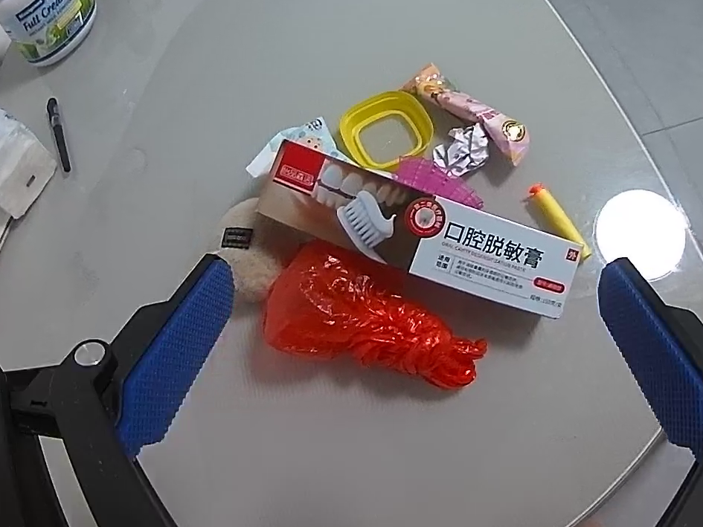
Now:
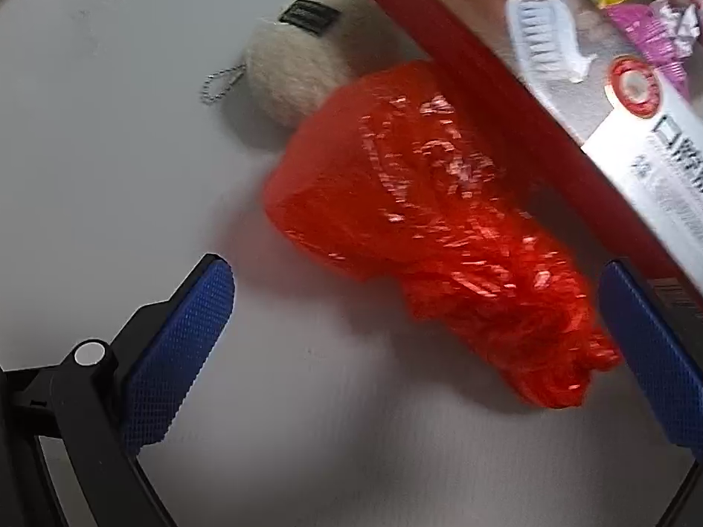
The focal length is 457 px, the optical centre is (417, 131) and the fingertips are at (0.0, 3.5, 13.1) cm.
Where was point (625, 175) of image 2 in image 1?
[434, 272]
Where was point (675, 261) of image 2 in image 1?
[484, 298]
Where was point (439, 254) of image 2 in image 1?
[359, 331]
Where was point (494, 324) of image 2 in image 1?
[399, 354]
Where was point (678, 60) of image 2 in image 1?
[475, 167]
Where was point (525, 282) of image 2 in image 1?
[406, 329]
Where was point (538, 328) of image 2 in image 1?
[419, 349]
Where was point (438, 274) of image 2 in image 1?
[363, 340]
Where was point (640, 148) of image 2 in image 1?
[439, 252]
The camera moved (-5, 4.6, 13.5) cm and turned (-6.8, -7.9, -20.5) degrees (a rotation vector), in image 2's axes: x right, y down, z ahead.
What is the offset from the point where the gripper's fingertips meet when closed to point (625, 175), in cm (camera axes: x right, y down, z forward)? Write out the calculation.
Match in image 1: (434, 272)
Lens distortion: too large to triangulate
Depth ≈ 14.2 cm
Right of the camera ≈ 7.0 cm
Down from the camera ≈ 1.5 cm
From the fingertips = (right, down, depth) − fingertips = (7.0, 1.5, 14.2) − (0.0, 3.5, 13.1) = (7.0, -2.0, 1.1) cm
Between the fingers? no
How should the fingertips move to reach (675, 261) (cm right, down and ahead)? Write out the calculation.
Match in image 1: (484, 298)
Lens distortion: too large to triangulate
Depth ≈ 13.4 cm
Right of the camera ≈ 8.8 cm
Down from the camera ≈ 4.4 cm
From the fingertips = (right, down, depth) − fingertips = (8.8, 4.4, 13.4) − (0.0, 3.5, 13.1) = (8.8, 0.9, 0.3) cm
Between the fingers? no
